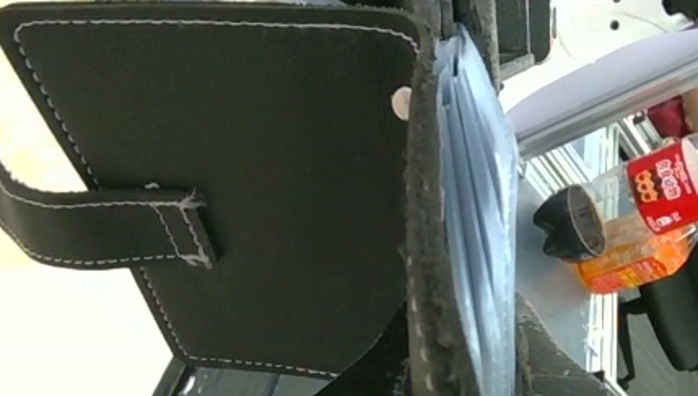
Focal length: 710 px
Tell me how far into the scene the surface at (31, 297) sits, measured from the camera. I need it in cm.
The depth is 44.0 centimeters.

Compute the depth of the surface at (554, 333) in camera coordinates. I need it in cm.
About 87.8 centimeters from the camera.

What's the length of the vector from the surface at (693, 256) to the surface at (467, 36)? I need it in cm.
That's roughly 298.9 centimeters.

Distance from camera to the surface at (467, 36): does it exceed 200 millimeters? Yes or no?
No

